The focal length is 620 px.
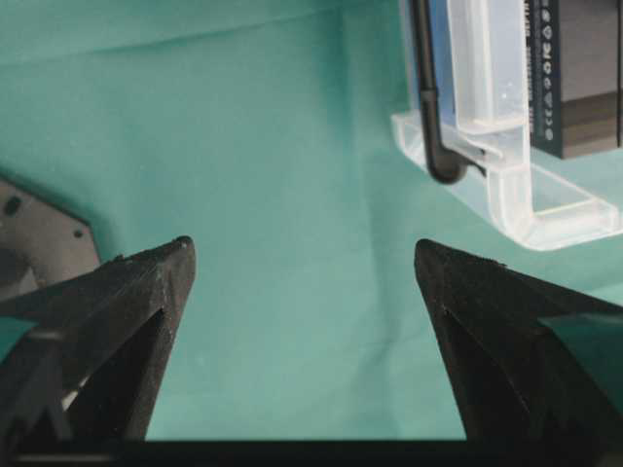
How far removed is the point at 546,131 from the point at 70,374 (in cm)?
28.5

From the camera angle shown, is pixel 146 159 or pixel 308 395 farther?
pixel 308 395

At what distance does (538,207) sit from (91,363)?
22.8 cm

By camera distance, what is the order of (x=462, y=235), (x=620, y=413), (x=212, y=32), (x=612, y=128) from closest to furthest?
(x=620, y=413), (x=612, y=128), (x=212, y=32), (x=462, y=235)

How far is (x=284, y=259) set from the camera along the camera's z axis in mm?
412

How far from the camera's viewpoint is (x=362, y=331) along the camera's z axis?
1.448ft

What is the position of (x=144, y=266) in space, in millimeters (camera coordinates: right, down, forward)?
(-34, 8, 135)

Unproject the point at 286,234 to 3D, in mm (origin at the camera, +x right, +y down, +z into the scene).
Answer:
(-9, 4, 407)

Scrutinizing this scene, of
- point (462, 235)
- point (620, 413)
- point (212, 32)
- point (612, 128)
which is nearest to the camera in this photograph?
point (620, 413)

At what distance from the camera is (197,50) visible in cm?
36.0

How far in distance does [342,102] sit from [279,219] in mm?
84

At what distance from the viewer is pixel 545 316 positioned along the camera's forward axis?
10.3cm

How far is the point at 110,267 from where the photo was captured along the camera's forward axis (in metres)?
0.135

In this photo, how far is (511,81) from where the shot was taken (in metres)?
0.242

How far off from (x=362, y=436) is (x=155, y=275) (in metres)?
0.380

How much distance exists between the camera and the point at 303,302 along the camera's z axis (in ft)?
1.396

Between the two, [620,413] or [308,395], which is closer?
[620,413]

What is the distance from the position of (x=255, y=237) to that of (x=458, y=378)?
27.8 cm

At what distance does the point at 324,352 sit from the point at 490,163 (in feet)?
0.734

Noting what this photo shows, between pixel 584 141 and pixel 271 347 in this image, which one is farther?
pixel 271 347

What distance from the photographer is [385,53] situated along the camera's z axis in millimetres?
379

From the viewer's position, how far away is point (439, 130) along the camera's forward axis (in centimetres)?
30.9

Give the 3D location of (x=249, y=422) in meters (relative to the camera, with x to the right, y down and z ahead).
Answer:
(-0.037, 0.142, 0.454)
